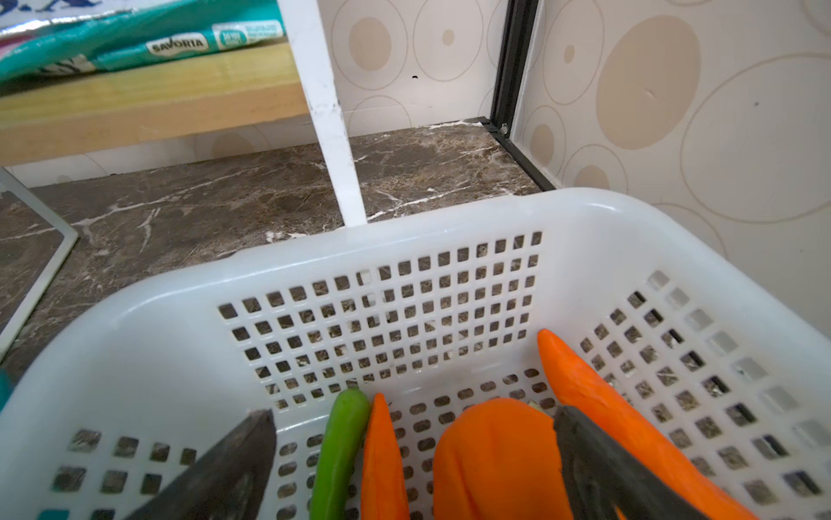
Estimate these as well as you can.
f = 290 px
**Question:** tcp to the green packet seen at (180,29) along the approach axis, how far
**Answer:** 8.4 centimetres along the approach axis.

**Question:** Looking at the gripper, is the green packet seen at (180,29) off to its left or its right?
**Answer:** The green packet seen at (180,29)? left.

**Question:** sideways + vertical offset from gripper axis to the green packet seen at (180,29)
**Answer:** Move the gripper 9.4 centimetres to the left and 11.2 centimetres up.

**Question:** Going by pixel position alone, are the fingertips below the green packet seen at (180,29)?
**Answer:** Yes.

